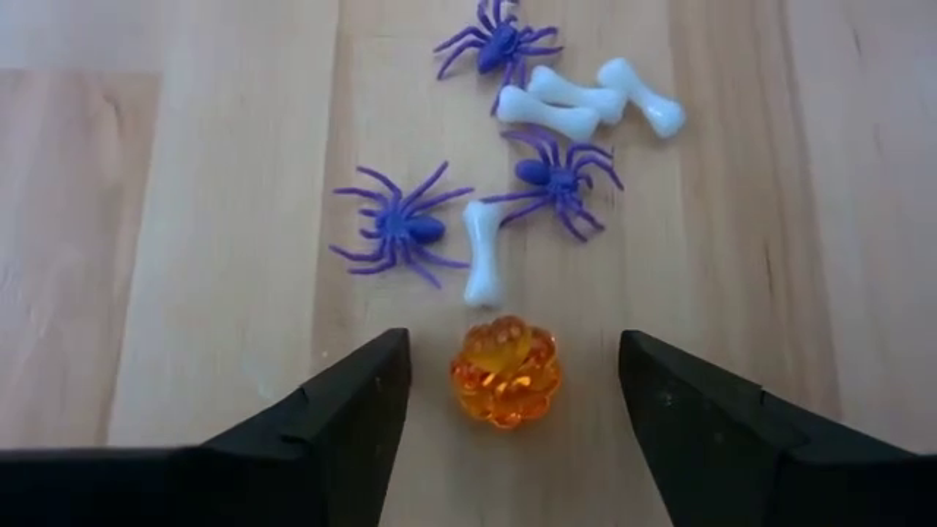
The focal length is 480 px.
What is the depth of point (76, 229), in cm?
11.3
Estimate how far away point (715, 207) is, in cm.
11.8
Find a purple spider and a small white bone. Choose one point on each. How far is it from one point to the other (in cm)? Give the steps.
Purple spider: pixel (407, 229), depth: about 11.4 cm
Small white bone: pixel (551, 88), depth: about 11.9 cm
Gap across the image: about 5.0 cm
Depth gap = 11.9 - 11.4 = 0.5 cm
Straight-line distance = sqrt(gap across the image^2 + depth gap^2) = sqrt(5.0^2 + 0.5^2) = 5.0 cm
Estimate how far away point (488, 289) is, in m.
0.111
